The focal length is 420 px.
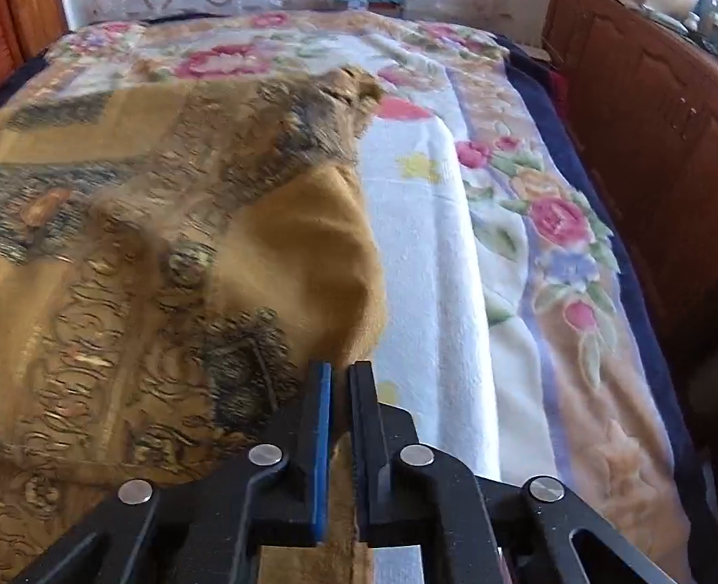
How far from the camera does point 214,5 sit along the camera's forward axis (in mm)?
1510

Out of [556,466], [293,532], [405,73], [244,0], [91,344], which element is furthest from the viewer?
[244,0]

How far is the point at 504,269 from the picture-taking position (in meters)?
0.538

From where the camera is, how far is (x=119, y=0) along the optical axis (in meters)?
1.414

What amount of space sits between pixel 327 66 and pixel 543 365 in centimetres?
78.3

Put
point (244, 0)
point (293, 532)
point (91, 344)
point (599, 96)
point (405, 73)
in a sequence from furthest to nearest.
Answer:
point (244, 0) > point (599, 96) > point (405, 73) > point (91, 344) > point (293, 532)

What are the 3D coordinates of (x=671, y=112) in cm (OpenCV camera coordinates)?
(90.3, -49.0, 86.2)

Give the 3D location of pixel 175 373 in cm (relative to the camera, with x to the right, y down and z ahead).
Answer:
(-6.7, 3.0, 14.1)

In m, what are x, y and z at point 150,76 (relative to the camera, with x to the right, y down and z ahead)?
(-0.507, -0.521, 0.831)

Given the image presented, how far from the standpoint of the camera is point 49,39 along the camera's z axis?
4.545 ft

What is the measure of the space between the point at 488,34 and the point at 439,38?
196 millimetres

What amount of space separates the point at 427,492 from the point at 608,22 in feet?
5.454

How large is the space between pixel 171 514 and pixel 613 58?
1625mm

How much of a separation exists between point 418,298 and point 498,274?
1.241ft

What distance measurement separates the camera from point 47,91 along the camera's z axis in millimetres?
754

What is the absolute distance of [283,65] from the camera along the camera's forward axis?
33.84 inches

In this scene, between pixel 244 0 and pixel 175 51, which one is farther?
pixel 244 0

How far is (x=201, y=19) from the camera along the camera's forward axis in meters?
1.062

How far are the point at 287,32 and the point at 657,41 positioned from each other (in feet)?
3.659

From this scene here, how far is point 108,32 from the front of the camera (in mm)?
965

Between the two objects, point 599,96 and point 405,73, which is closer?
point 405,73

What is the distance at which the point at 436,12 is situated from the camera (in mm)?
1525

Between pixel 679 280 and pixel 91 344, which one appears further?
pixel 679 280
